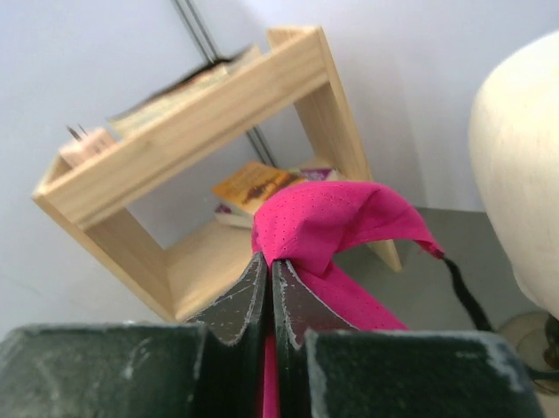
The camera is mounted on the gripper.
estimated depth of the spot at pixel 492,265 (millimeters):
622
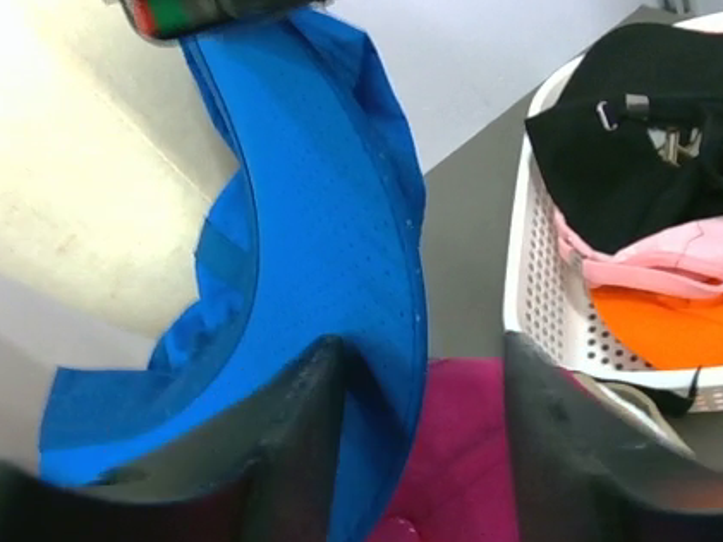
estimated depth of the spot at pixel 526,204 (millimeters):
526
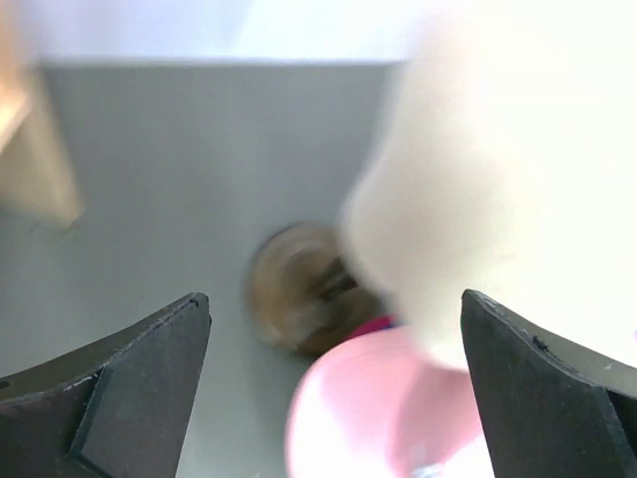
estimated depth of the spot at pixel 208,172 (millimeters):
533
